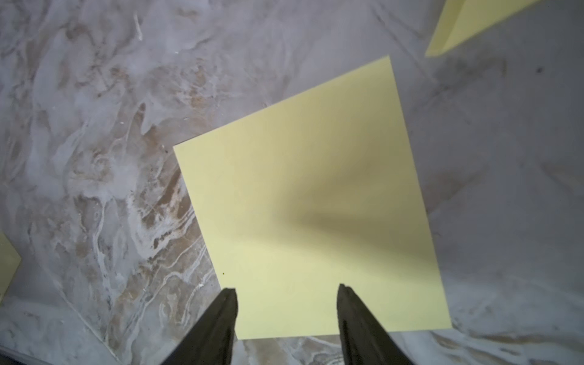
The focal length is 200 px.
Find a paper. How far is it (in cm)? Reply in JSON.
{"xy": [309, 189], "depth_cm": 12.6}
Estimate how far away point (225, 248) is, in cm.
15.0
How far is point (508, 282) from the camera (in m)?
0.11
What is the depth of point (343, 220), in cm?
12.4
